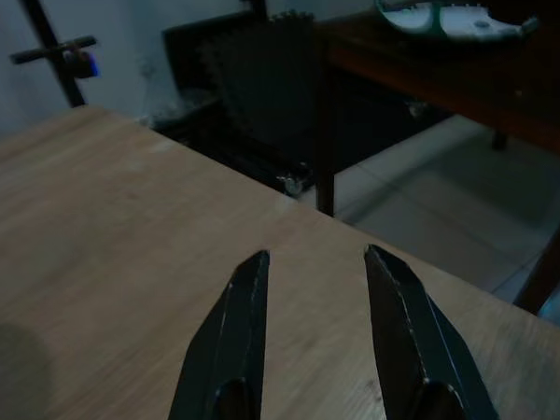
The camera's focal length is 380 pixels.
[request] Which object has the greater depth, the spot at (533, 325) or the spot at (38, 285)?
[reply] spot at (38, 285)
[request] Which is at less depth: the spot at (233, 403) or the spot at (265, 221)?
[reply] spot at (233, 403)
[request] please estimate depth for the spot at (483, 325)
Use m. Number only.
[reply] 0.245
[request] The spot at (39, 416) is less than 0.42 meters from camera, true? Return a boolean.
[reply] true
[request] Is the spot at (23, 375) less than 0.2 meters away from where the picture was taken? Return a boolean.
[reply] false
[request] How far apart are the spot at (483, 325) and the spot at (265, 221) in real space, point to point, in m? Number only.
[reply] 0.182
